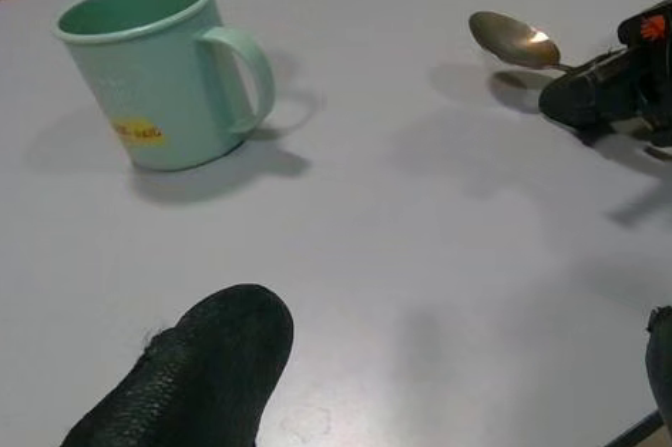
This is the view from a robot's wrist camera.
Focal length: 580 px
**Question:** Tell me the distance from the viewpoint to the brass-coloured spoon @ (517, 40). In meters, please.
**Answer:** 0.335 m

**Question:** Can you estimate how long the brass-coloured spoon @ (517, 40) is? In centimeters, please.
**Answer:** 5.9 cm

